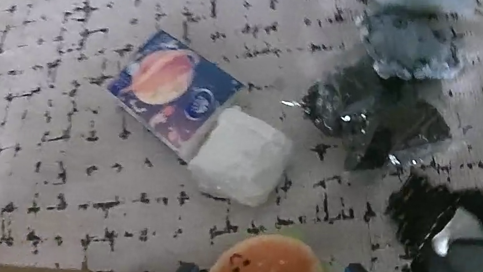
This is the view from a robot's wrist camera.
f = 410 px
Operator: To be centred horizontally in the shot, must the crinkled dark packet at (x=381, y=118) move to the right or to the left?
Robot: left
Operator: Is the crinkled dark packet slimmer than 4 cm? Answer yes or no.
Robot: no
